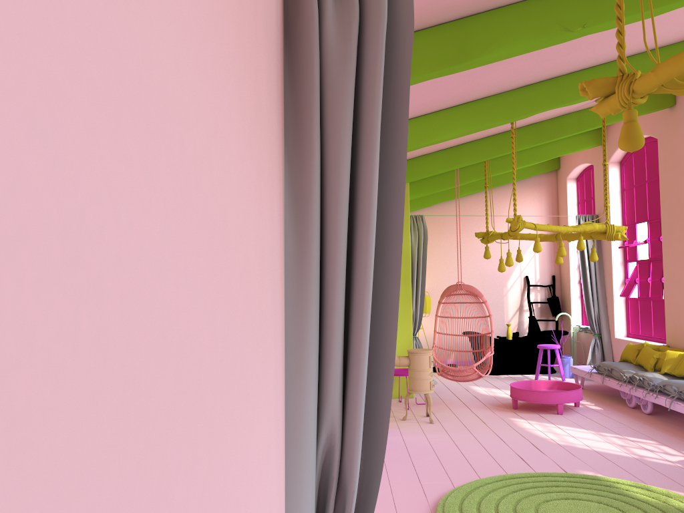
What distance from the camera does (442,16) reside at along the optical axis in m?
3.42

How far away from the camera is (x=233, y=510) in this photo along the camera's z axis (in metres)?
0.86

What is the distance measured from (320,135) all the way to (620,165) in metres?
9.10

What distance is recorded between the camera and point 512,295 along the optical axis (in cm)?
1172

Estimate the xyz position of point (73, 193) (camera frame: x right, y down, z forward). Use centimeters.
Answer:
(-17, -4, 37)

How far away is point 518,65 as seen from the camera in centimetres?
485

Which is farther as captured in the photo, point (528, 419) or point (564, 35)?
point (528, 419)

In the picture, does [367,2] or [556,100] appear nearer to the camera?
[367,2]

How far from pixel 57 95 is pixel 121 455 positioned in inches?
10.1

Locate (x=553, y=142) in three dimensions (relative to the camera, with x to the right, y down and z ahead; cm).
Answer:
(343, -196, 962)

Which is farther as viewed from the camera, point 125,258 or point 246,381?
point 246,381

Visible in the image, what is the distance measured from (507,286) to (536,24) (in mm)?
8681

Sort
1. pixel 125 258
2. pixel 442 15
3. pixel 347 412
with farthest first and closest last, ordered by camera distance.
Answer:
1. pixel 442 15
2. pixel 347 412
3. pixel 125 258

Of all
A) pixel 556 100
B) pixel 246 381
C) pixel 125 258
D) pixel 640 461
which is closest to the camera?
pixel 125 258

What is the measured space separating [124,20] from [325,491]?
1.53 meters

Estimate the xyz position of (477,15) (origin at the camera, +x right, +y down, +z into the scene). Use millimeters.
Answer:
(808, -1472, 3522)

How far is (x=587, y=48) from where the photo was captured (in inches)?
194

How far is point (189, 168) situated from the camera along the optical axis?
650mm

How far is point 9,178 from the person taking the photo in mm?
296

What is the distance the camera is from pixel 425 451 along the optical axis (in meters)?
5.66

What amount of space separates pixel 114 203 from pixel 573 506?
14.3 feet

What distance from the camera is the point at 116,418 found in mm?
428

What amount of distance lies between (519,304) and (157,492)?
1179 cm
